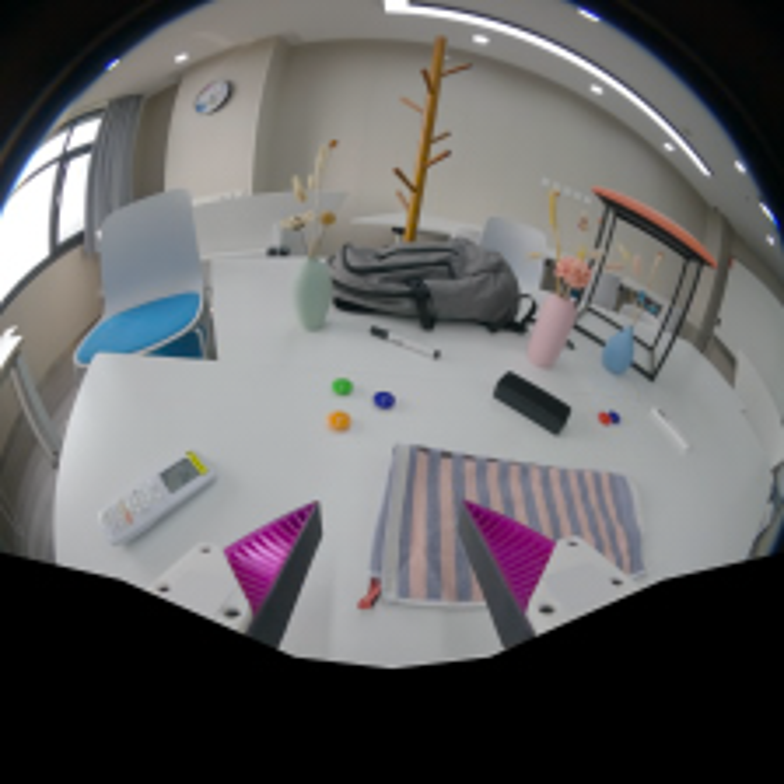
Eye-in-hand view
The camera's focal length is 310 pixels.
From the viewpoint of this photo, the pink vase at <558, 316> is 515 mm away.
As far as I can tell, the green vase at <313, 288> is 518 mm from the camera.
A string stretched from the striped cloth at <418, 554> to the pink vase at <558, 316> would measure 489 mm.
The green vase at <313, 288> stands 131 mm high.
